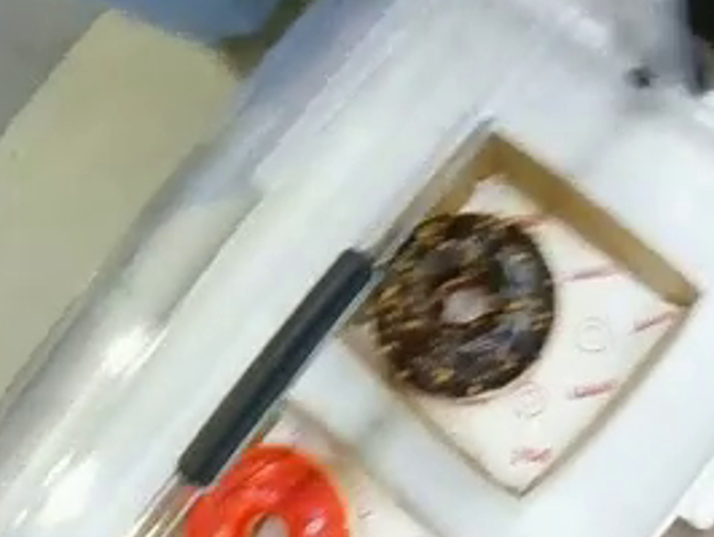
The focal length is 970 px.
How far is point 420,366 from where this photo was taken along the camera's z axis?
0.469 meters

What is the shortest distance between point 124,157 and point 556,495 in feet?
4.457

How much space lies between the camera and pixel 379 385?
496mm

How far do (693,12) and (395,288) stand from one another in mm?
210

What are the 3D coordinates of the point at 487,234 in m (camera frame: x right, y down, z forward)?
(0.064, -0.017, 0.475)

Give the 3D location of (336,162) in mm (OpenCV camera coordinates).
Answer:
(-7, -37, 341)

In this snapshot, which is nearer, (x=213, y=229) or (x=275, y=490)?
(x=213, y=229)

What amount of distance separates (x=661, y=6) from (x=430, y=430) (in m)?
0.232

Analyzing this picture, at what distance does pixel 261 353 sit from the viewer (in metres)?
0.312

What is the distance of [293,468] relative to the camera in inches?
18.46

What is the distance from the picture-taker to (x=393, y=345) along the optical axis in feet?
1.559

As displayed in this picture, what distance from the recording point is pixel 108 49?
1765 mm

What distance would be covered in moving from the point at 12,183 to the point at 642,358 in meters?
1.529

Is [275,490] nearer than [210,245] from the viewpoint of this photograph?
No

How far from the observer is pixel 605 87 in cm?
50.2

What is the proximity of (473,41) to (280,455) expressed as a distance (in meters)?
0.229

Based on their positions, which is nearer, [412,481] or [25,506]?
[25,506]

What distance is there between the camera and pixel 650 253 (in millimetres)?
459

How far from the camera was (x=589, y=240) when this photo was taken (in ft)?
1.580

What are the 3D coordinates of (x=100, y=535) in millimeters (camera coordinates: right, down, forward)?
(-89, 91, 318)

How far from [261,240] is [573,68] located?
0.251 m
